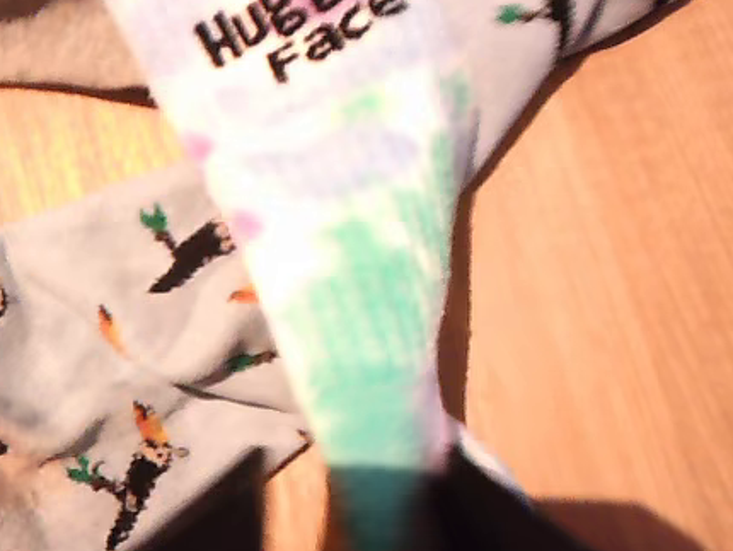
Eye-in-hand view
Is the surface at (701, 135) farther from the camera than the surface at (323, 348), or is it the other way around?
The surface at (701, 135).
